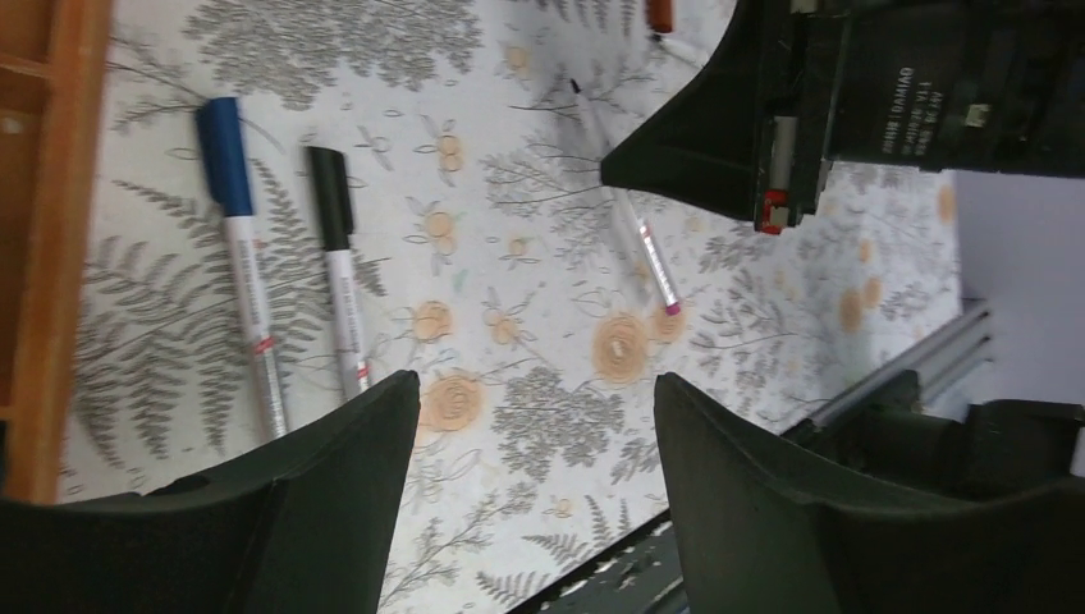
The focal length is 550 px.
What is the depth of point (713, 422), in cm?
10.3
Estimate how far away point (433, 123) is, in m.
0.24
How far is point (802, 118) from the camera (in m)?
0.19
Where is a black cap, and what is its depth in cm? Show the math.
Location: (325, 159)
Edge pixels: (324, 148), (340, 250)
Size in the image = sqrt((340 - 324)**2 + (250 - 148)**2) = 103 px
Actual size ~ 3.9 cm
Depth = focal length * actual size / size in the image = 550 * 3.9 / 103 = 20.8 cm
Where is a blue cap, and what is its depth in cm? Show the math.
Location: (216, 115)
Edge pixels: (214, 98), (232, 215)
Size in the image = sqrt((232 - 214)**2 + (215 - 98)**2) = 118 px
Actual size ~ 4.0 cm
Depth = focal length * actual size / size in the image = 550 * 4.0 / 118 = 18.6 cm
